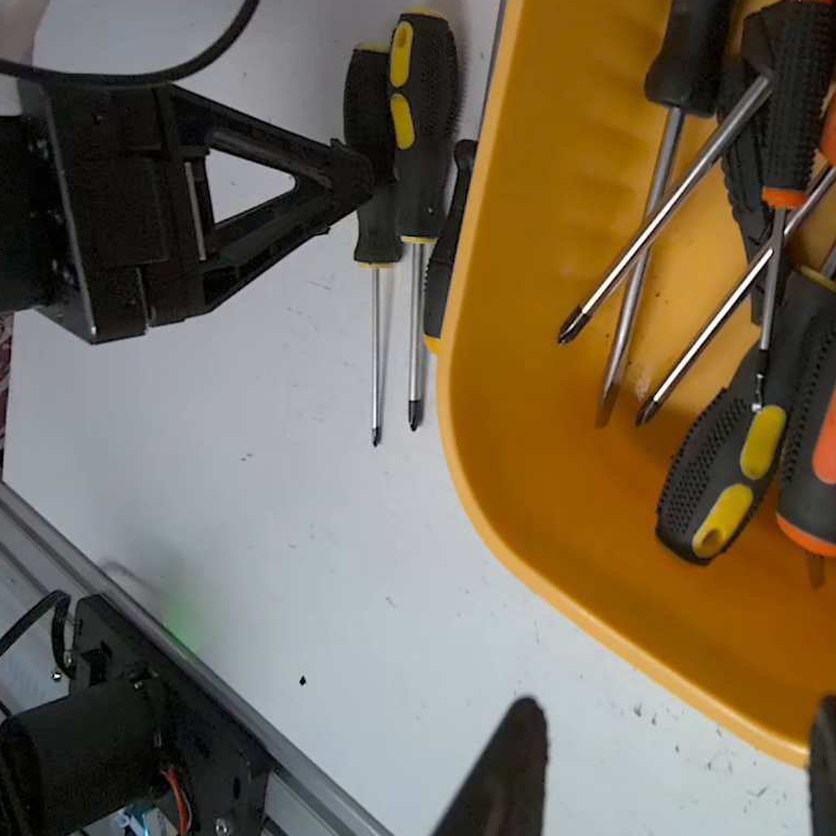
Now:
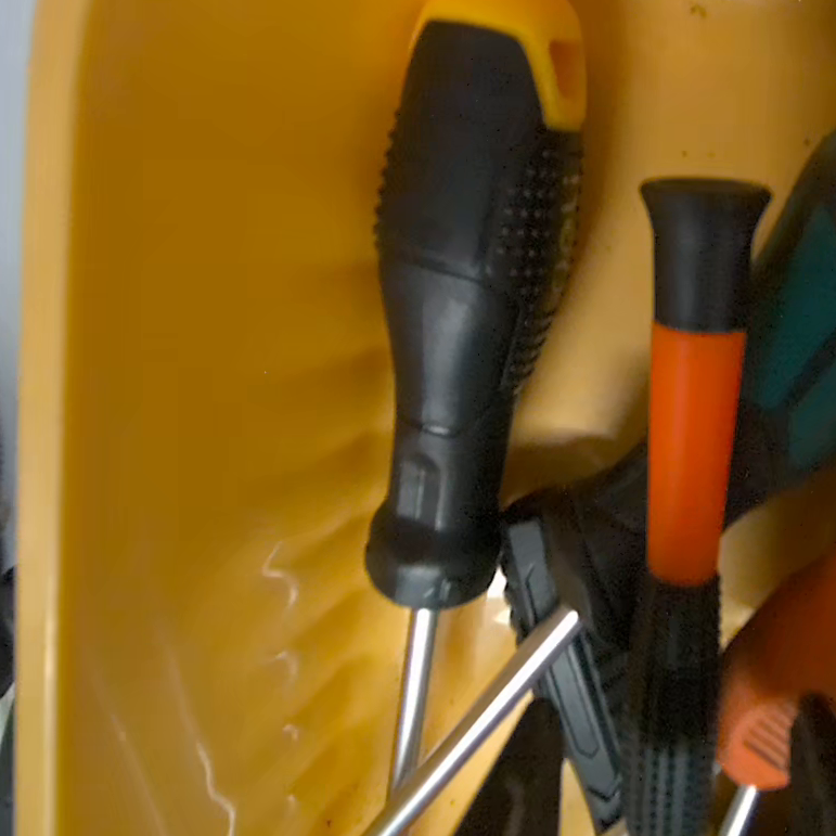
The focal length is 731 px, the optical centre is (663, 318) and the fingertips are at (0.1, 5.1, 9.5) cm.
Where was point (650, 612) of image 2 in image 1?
[790, 14]
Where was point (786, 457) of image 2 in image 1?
out of view
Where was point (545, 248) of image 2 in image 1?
out of view
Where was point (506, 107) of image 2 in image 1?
out of view
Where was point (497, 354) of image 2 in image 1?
out of view
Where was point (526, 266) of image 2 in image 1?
out of view
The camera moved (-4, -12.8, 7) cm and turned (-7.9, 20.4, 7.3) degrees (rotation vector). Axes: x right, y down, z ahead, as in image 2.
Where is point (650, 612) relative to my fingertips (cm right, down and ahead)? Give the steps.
Match in image 1: (790, 14)
Lens distortion: small, but non-square pixels can throw off triangulation
Depth ≈ 9.8 cm
Right of the camera ≈ -0.2 cm
Down from the camera ≈ 3.7 cm
Offset = (right, down, depth) - fingertips = (-0.2, 3.7, 9.8) - (0.1, 5.1, 9.5) = (-0.3, -1.4, 0.3) cm
Is that point where the fingertips would close? maybe
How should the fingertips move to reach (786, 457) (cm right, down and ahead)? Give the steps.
Match in image 1: out of view, so can't triangulate
Depth ≈ 9.9 cm
Right of the camera = (x - centre x) · depth / focal length = (786 - 663) · 9.9 / 731 = 1.7 cm
Down from the camera = (y - centre y) · depth / focal length = (457 - 318) · 9.9 / 731 = 1.9 cm
Offset = (right, down, depth) - fingertips = (1.7, 1.9, 9.9) - (0.1, 5.1, 9.5) = (1.6, -3.2, 0.4) cm
Is that point where the fingertips would close? no
